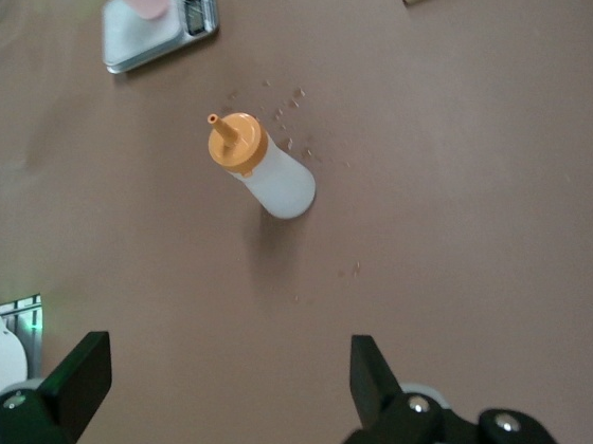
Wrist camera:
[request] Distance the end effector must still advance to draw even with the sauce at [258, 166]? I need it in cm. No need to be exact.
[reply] Approx. 21 cm.
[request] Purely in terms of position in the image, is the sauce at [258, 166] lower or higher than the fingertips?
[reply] Higher.
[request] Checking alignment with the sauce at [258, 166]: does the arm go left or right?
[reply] Right.
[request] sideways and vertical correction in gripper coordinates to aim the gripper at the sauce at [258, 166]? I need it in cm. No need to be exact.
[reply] Right: 1 cm, then up: 6 cm.
